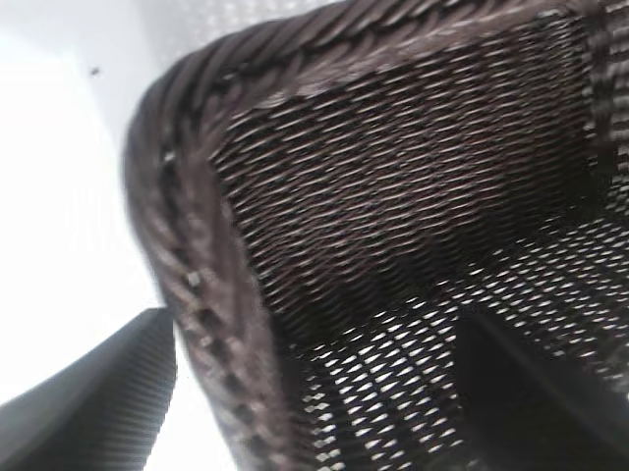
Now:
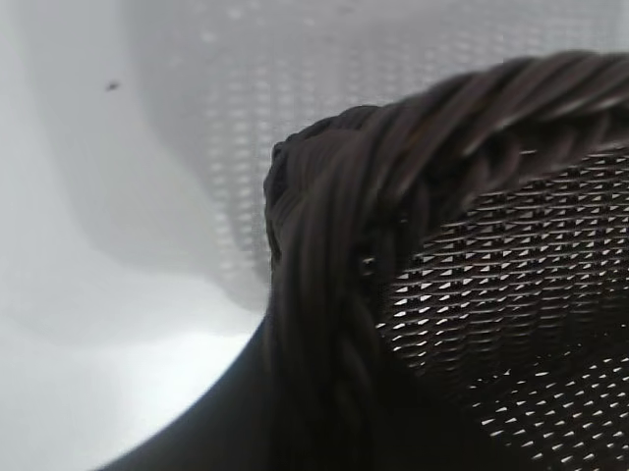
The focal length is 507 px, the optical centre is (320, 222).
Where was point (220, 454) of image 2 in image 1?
on the gripper
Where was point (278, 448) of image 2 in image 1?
on the gripper
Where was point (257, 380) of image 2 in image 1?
on the gripper
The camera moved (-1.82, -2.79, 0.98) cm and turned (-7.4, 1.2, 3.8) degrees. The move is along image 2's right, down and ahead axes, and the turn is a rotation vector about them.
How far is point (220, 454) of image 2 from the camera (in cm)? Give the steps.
In image 1: it moves with the camera, so can't triangulate
Estimated depth ≈ 6.2 cm
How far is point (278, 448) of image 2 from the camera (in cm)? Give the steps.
In image 1: it moves with the camera, so can't triangulate
Estimated depth ≈ 6.6 cm
